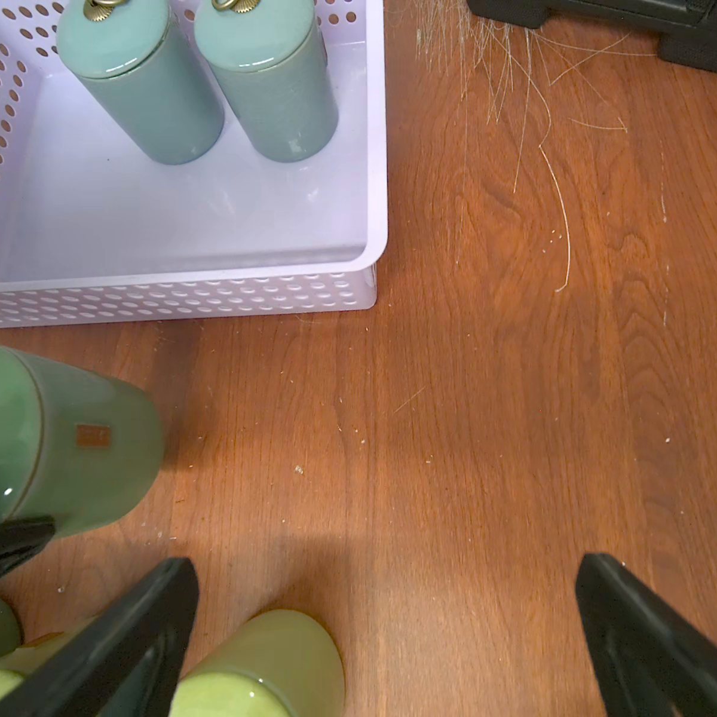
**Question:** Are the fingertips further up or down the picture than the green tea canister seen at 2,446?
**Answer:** down

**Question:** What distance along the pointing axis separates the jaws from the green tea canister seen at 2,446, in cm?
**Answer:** about 5.6 centimeters

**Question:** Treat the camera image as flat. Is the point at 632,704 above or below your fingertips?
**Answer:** below

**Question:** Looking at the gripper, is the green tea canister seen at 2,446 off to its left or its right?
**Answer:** left

